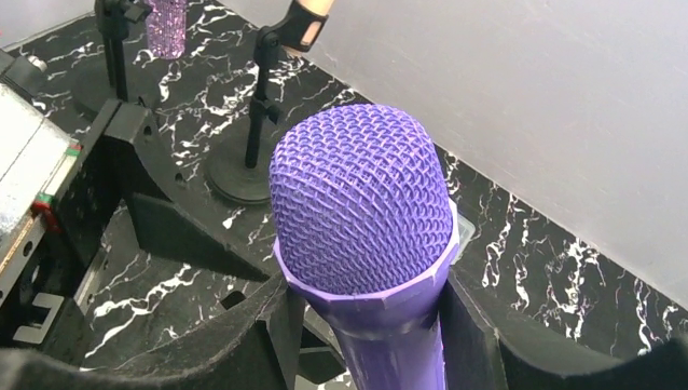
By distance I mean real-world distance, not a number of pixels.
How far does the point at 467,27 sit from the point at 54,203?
0.614m

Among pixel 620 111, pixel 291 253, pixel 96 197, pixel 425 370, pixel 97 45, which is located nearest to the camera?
pixel 291 253

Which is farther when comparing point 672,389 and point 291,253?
point 291,253

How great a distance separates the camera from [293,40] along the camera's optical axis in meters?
0.492

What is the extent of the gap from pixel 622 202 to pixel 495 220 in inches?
7.91

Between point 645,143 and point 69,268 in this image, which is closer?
point 69,268

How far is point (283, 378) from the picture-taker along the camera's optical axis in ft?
0.358

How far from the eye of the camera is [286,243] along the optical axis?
4.52 inches

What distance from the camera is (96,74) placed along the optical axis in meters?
0.674

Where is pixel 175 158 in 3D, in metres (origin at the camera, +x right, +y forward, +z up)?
(-0.224, 0.644, 0.048)

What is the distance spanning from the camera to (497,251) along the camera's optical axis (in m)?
0.710

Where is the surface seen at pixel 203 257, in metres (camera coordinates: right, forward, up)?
(-0.079, 0.268, -0.035)

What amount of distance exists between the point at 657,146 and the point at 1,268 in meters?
0.732

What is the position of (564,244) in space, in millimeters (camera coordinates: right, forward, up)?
(373, 761, -84)

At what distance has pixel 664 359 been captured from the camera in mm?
35

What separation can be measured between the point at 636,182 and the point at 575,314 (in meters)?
0.222

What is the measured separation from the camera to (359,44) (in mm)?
771

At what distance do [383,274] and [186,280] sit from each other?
49.0 cm

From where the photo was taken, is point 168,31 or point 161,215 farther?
point 168,31

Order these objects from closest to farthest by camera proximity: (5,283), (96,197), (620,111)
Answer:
1. (5,283)
2. (96,197)
3. (620,111)

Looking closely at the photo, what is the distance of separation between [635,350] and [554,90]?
415 millimetres

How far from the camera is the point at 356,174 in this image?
104 millimetres

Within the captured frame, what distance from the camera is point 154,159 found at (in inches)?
8.70
